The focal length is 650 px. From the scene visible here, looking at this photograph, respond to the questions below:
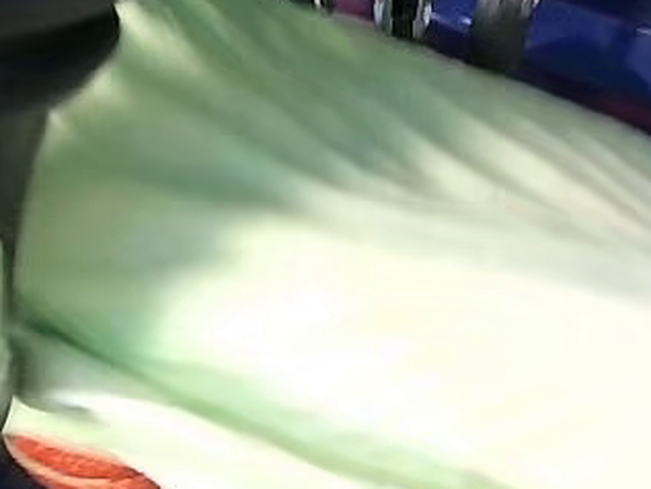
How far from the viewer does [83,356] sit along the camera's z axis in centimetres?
11.0

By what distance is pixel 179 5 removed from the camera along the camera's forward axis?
4.55 inches

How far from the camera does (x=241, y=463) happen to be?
0.116 meters

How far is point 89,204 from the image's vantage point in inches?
4.16

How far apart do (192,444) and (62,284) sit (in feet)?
0.112

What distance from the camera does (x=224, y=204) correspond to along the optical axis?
105 millimetres

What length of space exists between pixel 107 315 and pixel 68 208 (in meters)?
0.018

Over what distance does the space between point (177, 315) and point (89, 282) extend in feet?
0.049

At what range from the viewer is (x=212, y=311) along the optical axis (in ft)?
0.350

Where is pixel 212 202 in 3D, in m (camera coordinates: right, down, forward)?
(-0.018, -0.007, 0.105)

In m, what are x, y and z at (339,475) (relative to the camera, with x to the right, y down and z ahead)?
(0.002, 0.039, 0.114)

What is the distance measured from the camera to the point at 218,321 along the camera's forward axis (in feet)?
0.351

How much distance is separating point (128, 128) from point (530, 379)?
7.8 centimetres

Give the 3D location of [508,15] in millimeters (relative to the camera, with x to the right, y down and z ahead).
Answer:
(40, -50, 137)

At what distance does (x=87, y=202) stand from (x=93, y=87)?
0.020 metres

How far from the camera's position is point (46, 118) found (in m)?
0.066

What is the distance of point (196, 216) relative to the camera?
0.344 ft

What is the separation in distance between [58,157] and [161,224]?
2.0 cm
